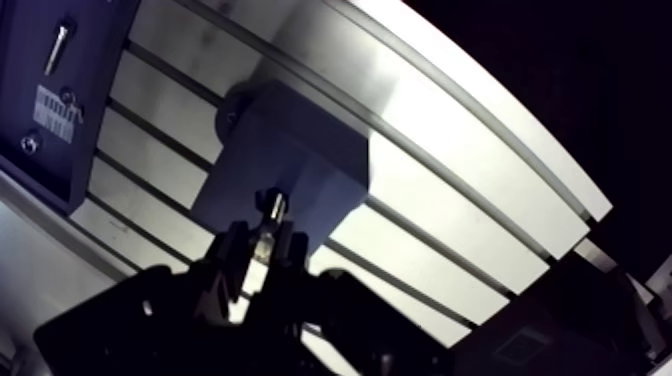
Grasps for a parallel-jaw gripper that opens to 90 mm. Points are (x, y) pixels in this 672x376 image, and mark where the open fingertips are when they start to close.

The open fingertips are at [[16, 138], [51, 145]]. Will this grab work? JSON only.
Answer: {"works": true}

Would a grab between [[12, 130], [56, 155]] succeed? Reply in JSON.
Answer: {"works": true}

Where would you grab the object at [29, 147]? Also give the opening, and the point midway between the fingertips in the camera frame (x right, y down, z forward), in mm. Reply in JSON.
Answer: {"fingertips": [[17, 139], [50, 146]], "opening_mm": 49, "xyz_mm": [-270, -51, 266]}

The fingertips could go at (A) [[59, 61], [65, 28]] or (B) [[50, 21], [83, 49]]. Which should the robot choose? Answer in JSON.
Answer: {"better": "B", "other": "too_narrow"}

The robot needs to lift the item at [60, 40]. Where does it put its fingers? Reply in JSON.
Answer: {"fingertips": [[48, 38], [72, 59]]}

